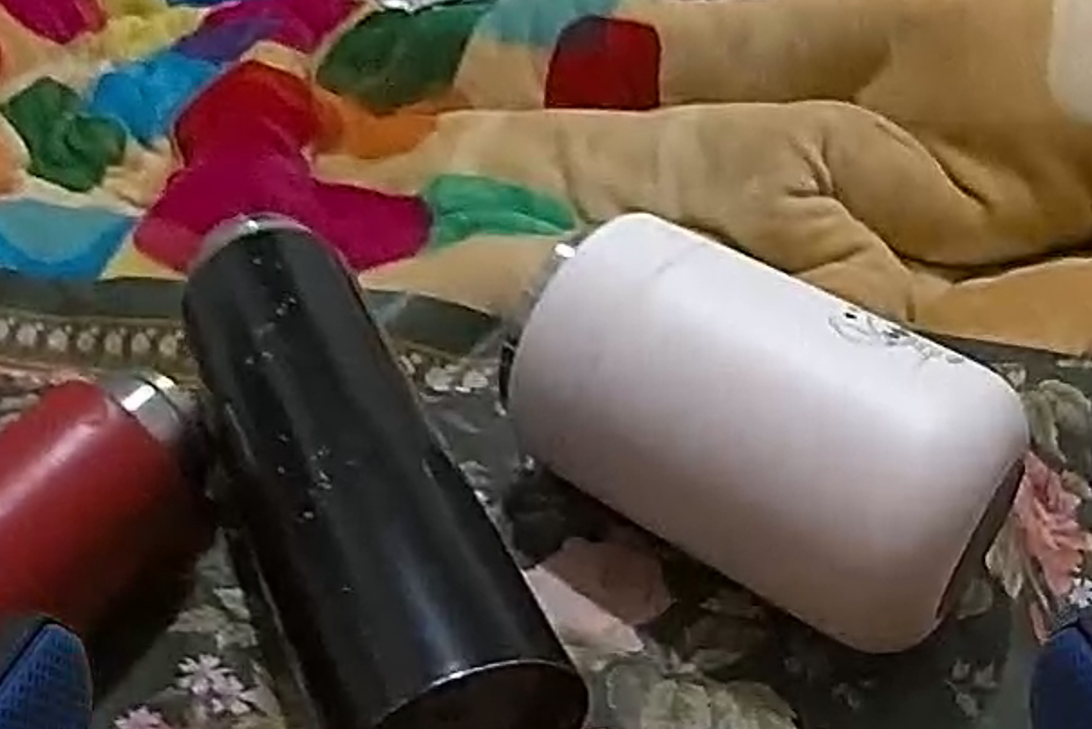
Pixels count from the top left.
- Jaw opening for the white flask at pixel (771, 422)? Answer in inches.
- 3.1 inches.
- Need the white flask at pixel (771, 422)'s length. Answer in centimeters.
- 13.6 centimeters.
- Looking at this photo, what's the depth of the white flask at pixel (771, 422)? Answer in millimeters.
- 269 millimeters.
